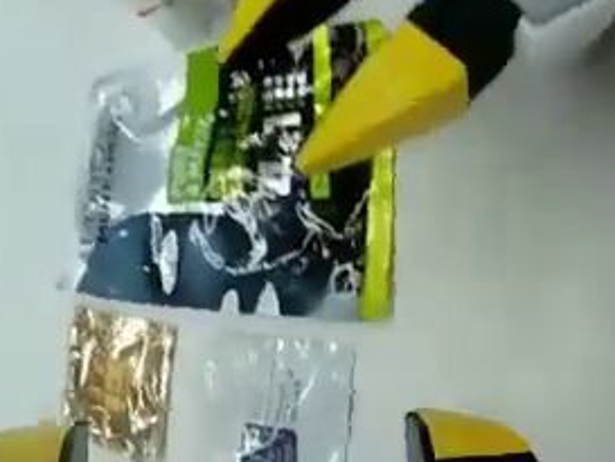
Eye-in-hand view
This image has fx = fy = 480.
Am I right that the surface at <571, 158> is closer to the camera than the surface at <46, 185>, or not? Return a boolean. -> True
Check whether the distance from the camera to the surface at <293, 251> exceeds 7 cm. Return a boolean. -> True
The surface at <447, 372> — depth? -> Close to 15.3 cm.
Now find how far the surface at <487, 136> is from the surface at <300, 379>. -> 11.1 cm
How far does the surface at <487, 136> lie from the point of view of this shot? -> Depth: 16.4 cm.
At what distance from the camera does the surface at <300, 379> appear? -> It's roughly 16.9 cm from the lens.
